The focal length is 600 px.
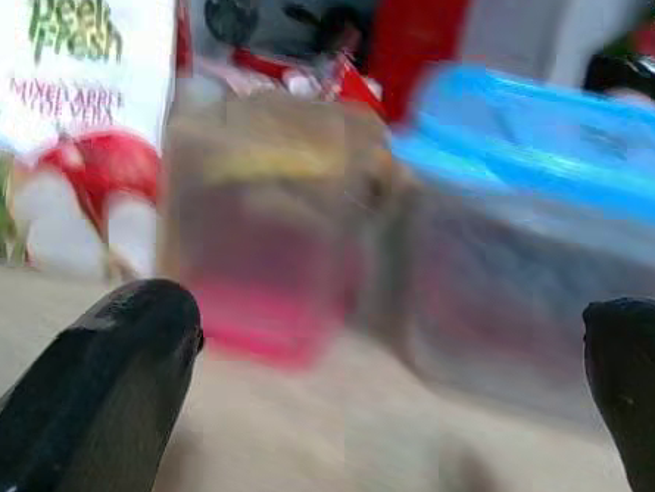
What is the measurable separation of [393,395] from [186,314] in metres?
0.09

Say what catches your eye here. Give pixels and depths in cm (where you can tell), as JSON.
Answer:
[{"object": "blue lid", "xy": [610, 181], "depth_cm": 14.9}, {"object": "pink-bottomed tub", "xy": [265, 239]}, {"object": "white salad bag", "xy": [71, 121], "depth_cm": 19.5}]

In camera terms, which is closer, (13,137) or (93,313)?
(93,313)

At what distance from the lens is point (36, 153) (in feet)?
0.64

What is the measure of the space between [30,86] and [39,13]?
2.3cm

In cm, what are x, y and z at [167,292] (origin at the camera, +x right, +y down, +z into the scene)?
(-2.5, 0.7, 9.2)

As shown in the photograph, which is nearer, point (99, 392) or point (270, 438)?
point (99, 392)

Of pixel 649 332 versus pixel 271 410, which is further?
pixel 271 410

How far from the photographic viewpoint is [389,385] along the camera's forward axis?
17.1 centimetres

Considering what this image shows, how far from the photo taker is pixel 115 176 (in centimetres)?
19.5

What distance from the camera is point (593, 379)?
10.2 cm

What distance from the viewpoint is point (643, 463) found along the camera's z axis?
0.272ft

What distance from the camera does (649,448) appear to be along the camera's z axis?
0.08m

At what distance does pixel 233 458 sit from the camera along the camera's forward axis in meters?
0.14

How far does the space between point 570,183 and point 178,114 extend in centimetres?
12.2

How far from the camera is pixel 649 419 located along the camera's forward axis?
79mm

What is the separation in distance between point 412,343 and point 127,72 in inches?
4.93

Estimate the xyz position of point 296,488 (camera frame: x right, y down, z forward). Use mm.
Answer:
(-7, 57, 139)
